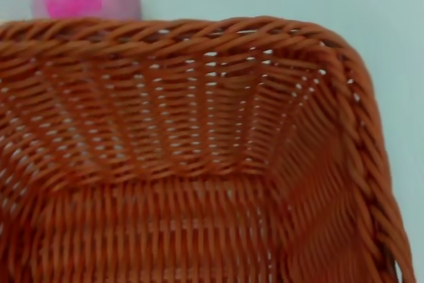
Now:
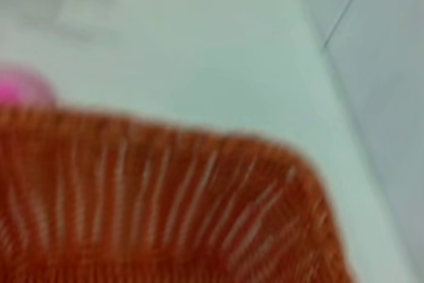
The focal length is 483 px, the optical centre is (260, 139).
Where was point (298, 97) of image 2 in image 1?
[393, 19]
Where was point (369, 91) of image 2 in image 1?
out of view
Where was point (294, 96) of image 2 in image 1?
[388, 17]
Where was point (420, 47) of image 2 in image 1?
out of view
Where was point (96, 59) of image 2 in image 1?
out of view
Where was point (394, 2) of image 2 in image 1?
out of view
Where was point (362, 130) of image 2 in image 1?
out of view
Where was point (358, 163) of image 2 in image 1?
out of view
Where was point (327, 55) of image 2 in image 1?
out of view
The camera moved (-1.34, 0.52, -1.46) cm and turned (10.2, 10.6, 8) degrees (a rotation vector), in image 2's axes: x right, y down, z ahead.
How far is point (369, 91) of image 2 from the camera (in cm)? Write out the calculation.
In image 1: out of view, so can't triangulate
Depth by eye ~ 51.3 cm
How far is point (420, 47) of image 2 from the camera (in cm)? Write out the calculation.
In image 1: out of view, so can't triangulate
Depth by eye ~ 45.0 cm
